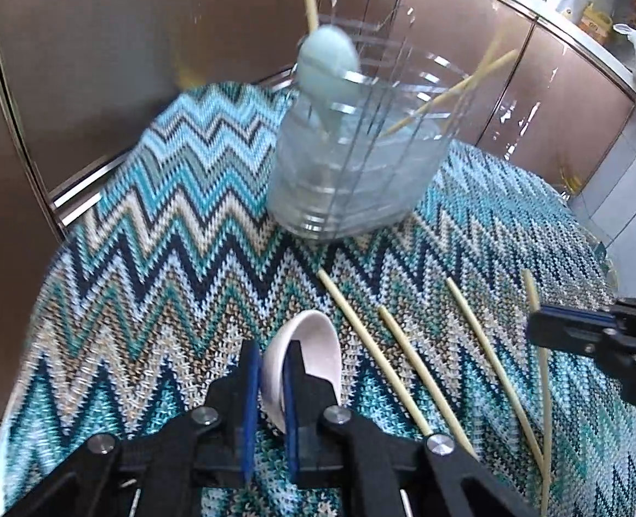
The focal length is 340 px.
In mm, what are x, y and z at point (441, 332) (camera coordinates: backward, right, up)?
(-231, 91, -53)

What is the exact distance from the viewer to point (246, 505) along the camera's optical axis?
5.30 inches

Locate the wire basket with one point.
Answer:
(359, 155)

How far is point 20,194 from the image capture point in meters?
0.220

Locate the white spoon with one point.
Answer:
[309, 358]

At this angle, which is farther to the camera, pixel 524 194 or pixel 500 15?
pixel 500 15

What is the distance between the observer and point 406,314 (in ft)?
0.765

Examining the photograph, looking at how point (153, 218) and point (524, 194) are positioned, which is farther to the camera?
point (524, 194)

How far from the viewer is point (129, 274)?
0.196 meters

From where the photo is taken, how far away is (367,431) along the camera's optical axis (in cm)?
7.4

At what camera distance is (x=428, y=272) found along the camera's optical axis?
0.869ft

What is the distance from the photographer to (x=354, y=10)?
0.643 metres

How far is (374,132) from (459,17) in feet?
3.479

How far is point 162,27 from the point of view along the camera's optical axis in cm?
26.9

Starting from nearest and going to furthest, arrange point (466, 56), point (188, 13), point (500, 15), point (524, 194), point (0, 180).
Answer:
1. point (0, 180)
2. point (188, 13)
3. point (524, 194)
4. point (500, 15)
5. point (466, 56)

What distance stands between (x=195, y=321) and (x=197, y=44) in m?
0.338

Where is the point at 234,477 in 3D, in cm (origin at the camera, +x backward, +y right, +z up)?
(-6.4, -1.8, -5.1)

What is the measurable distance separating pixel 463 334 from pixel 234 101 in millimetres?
340

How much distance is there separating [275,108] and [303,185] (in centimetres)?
20.1
